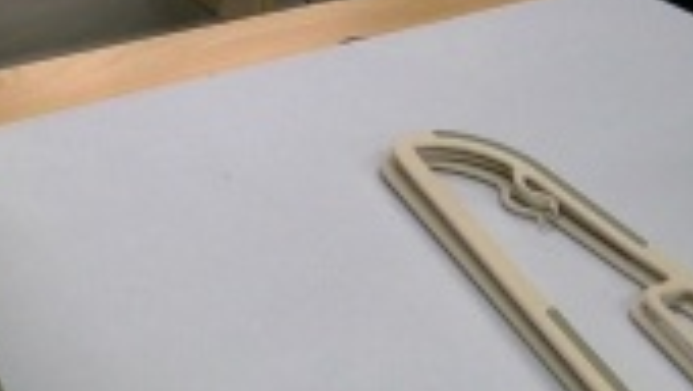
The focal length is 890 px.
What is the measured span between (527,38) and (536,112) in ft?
0.353

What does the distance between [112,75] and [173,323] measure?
24.7cm

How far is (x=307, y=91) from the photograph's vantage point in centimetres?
54.0

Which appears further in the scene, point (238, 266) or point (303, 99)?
point (303, 99)

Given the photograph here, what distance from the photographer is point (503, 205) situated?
47.0 cm

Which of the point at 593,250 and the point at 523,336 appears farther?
the point at 593,250

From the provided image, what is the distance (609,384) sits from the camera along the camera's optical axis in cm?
37.5

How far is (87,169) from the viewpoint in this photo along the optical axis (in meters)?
0.442

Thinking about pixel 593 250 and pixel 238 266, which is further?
pixel 593 250

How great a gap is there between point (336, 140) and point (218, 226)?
10.6cm

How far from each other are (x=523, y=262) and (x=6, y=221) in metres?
0.245

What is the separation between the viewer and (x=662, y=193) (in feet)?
1.653

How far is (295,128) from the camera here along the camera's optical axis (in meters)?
0.503

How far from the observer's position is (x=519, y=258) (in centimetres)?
43.8

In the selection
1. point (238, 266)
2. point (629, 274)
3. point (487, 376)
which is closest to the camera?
point (487, 376)

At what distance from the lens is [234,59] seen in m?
0.598

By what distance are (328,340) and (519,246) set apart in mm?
123

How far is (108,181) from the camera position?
0.436 metres

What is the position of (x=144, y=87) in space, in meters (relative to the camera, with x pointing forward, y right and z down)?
(0.553, -0.130, -0.069)

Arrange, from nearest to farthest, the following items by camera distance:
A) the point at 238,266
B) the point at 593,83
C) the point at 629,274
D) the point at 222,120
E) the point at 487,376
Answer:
1. the point at 487,376
2. the point at 238,266
3. the point at 629,274
4. the point at 222,120
5. the point at 593,83

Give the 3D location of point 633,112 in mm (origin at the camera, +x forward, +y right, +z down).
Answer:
(575, 175, -52)

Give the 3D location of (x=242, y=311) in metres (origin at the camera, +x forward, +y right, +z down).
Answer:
(0.377, -0.045, 0.049)

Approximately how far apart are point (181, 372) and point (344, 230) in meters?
0.122
